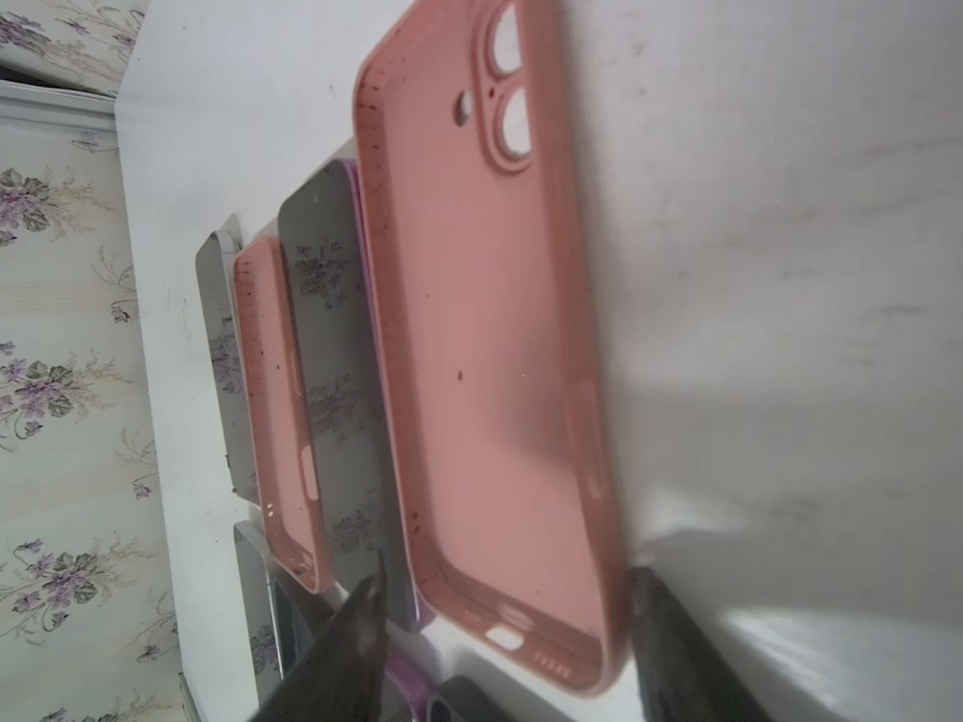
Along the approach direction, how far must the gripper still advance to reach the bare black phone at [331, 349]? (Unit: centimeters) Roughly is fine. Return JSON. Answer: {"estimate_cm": 10}
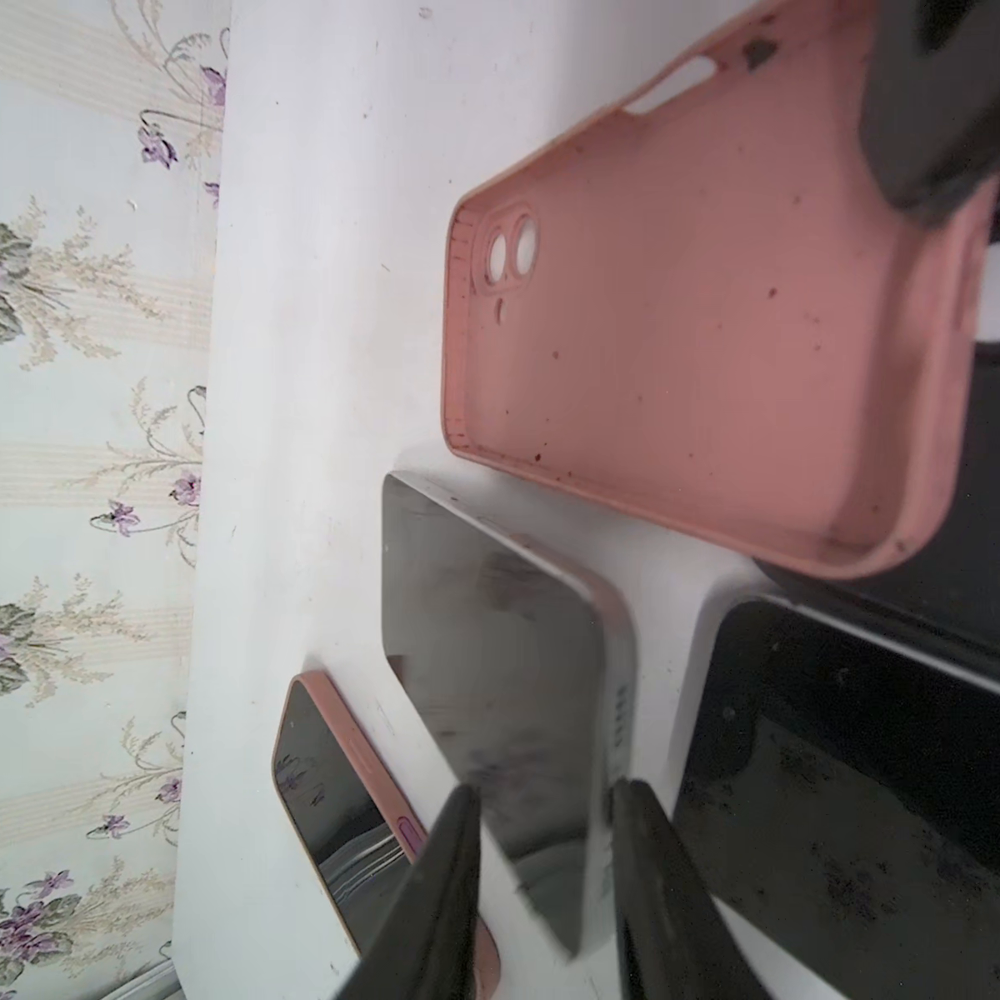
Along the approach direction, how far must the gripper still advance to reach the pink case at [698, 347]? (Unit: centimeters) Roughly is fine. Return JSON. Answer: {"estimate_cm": 4}
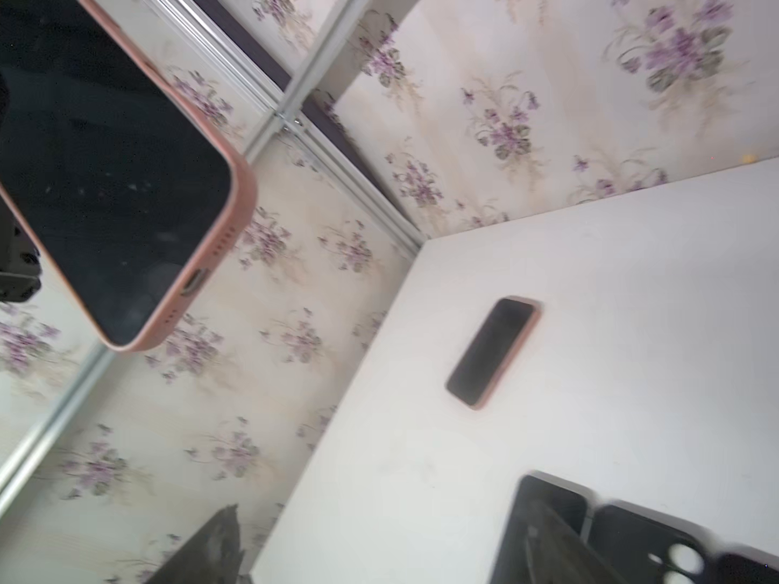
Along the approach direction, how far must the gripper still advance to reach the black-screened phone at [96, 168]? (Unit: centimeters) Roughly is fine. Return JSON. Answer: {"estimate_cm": 7}
